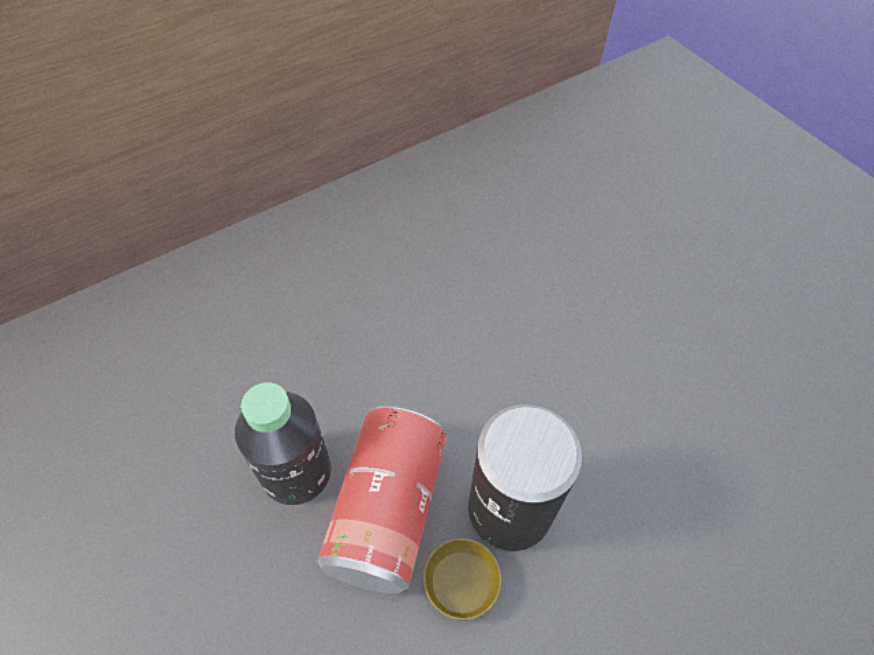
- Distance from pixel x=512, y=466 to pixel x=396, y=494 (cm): 9
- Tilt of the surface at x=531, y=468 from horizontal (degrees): 0
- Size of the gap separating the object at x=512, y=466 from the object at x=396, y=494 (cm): 3
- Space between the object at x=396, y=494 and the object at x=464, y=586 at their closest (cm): 1
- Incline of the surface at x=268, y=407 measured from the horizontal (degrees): 0
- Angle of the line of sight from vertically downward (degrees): 33
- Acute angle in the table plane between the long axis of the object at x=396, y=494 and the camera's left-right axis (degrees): 76
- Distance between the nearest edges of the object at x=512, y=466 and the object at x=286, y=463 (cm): 11
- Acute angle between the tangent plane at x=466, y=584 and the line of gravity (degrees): 90
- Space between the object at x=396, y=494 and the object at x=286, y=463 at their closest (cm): 2
